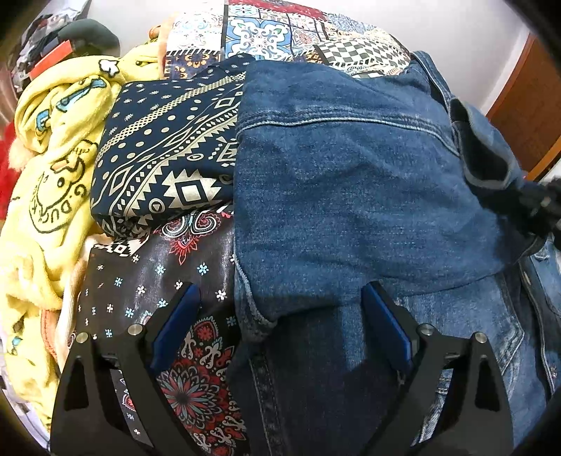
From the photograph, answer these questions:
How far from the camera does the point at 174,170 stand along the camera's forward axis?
122 mm

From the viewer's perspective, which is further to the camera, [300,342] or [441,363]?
[300,342]

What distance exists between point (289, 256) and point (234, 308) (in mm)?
41

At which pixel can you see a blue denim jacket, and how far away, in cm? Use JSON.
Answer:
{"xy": [350, 196], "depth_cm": 10.6}

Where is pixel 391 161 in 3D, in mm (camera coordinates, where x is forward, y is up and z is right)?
(110, 38, 65)

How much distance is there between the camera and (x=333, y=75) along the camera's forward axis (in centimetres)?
13.6

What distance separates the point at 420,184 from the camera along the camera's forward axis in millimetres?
107

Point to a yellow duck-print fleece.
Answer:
[56,168]

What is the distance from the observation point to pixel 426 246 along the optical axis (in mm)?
101

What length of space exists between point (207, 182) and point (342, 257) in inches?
3.60

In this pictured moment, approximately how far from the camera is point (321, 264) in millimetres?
100

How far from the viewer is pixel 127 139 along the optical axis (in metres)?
0.14

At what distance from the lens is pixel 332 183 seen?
0.11 meters

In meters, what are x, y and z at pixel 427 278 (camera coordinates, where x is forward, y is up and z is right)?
(0.098, -0.029, 0.083)

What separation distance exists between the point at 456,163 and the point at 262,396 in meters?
0.20

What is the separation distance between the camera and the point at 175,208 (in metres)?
0.13

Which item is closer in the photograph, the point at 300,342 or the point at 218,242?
the point at 300,342

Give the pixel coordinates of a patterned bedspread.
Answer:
(280,31)

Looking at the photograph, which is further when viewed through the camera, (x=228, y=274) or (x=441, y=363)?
(x=228, y=274)

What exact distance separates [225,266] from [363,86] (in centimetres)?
16.9
